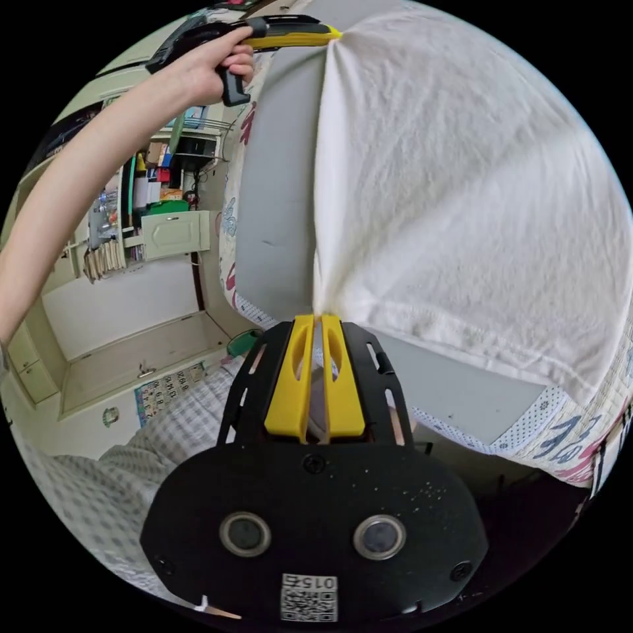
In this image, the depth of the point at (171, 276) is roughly 1815 millimetres.
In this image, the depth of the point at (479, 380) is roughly 115 millimetres.
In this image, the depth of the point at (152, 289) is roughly 1694 millimetres.
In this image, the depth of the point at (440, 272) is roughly 118 millimetres.
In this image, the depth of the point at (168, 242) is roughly 1293 millimetres.
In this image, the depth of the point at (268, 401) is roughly 68 millimetres.
